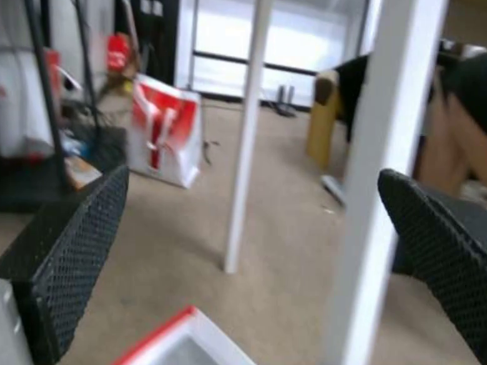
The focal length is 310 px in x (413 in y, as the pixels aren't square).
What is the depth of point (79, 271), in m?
0.083
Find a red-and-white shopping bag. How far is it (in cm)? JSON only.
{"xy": [166, 131], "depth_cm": 124.7}
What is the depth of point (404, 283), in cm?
99.5
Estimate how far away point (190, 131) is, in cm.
126.4
